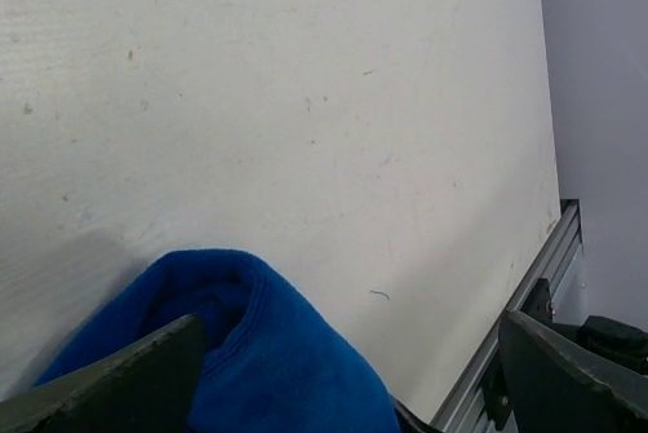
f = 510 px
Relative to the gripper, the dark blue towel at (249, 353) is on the left.
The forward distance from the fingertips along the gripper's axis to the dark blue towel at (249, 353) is 0.5 centimeters.
